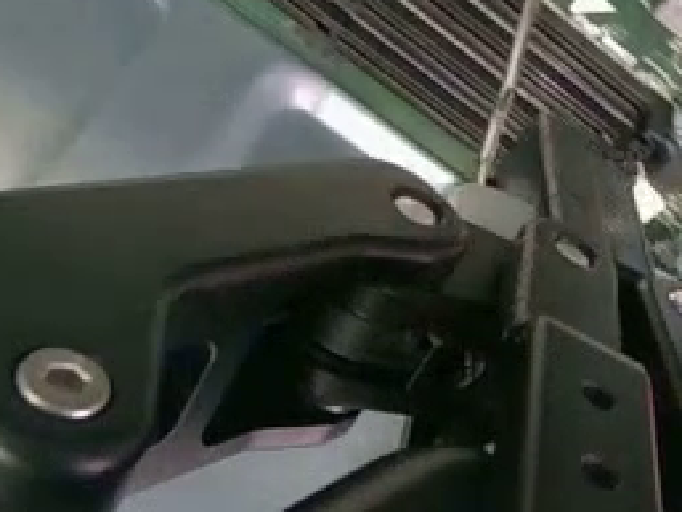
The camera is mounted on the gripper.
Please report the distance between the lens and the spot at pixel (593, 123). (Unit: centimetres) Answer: 22.1 cm.
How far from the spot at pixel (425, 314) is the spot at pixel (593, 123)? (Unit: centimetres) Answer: 12.2 cm.
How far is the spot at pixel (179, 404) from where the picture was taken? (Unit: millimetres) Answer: 100 mm.
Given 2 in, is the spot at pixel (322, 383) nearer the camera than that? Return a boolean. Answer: False
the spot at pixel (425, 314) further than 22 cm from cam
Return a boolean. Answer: False
